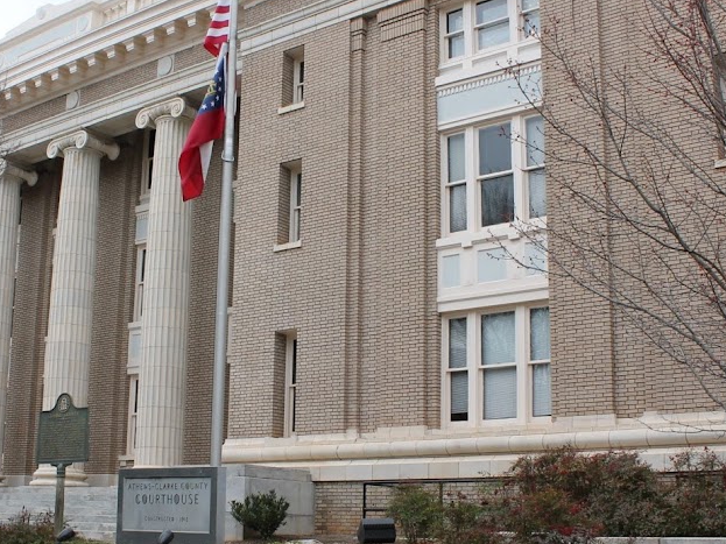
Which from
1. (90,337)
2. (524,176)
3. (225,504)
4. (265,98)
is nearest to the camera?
(225,504)

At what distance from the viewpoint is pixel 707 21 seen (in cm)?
1133

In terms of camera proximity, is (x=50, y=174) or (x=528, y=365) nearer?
(x=528, y=365)

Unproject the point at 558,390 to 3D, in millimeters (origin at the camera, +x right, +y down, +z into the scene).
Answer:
(3508, 2132, 21454)

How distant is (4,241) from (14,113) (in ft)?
12.7

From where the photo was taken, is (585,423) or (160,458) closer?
(585,423)

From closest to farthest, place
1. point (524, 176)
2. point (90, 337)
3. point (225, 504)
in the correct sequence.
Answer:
point (225, 504) < point (524, 176) < point (90, 337)

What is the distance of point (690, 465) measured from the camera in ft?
61.5

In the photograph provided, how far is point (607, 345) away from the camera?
21054 millimetres

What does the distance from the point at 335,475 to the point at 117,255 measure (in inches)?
530

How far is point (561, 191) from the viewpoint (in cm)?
2197

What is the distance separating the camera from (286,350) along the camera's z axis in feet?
85.3

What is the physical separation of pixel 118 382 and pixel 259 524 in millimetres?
13497

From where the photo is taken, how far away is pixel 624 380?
20842 millimetres

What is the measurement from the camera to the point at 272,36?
27.8 m

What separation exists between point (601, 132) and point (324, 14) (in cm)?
791

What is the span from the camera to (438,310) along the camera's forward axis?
23648 millimetres

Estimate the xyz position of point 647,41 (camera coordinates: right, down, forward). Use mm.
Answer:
(5201, -4229, 21841)

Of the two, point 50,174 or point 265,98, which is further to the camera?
point 50,174

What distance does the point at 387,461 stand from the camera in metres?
23.0

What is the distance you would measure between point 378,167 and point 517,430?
6629mm

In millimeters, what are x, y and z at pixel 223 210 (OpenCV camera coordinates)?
(-2518, -1112, 21168)

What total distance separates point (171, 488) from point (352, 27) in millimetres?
11815
